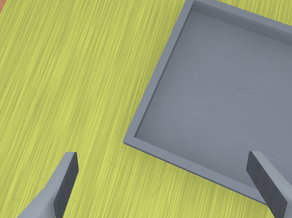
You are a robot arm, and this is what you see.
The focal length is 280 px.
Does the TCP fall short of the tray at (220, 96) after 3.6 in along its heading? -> Yes
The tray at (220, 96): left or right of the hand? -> right
